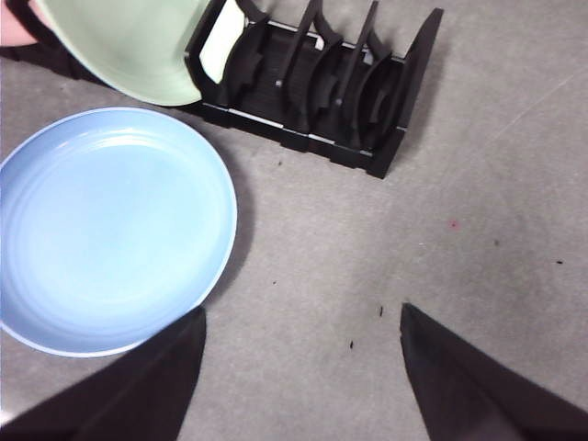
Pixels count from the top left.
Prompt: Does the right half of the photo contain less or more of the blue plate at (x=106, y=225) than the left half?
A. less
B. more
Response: A.

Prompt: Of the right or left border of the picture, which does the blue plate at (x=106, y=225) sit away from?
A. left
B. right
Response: B.

